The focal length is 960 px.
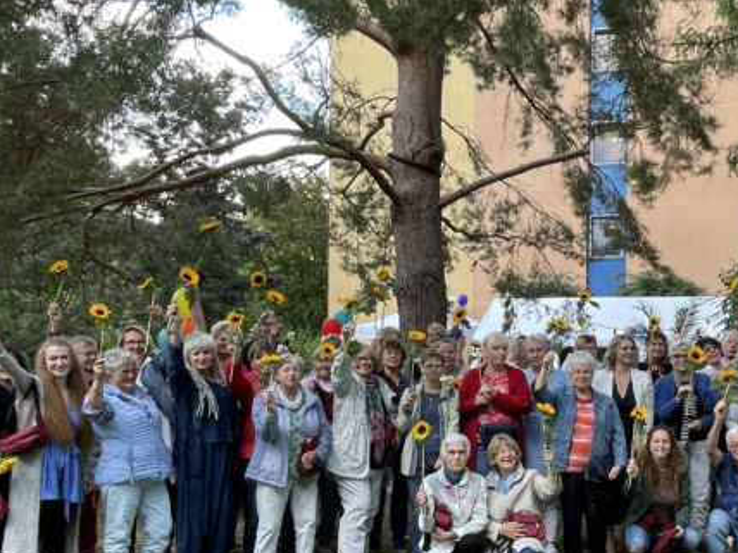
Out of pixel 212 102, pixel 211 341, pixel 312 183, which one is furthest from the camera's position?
pixel 312 183

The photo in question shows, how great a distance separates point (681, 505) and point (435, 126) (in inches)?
202

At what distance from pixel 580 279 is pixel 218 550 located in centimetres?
1529

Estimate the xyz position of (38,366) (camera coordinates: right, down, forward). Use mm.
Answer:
(-1895, 519, 5814)

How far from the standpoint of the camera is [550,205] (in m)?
20.9

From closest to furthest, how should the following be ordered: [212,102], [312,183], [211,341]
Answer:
1. [211,341]
2. [212,102]
3. [312,183]

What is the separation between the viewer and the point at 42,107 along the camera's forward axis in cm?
866

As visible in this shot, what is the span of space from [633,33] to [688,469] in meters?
4.05

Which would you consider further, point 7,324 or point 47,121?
point 7,324

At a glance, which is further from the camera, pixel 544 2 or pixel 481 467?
pixel 544 2

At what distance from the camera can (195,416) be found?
6195 millimetres

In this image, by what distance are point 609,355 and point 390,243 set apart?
5.74 meters

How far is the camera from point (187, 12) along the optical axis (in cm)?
690

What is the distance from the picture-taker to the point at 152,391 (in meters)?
6.09

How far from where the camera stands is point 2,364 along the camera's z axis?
5600mm

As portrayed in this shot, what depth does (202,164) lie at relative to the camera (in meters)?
10.6

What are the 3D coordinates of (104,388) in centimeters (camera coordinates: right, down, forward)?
(-155, 66, 591)

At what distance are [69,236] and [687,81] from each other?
637 cm

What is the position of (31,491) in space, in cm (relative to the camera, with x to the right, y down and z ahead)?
(-190, 122, 571)

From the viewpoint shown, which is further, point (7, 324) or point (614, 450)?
point (7, 324)

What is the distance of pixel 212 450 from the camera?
6.26 metres

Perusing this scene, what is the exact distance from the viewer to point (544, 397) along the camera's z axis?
248 inches

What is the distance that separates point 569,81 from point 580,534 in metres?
5.22
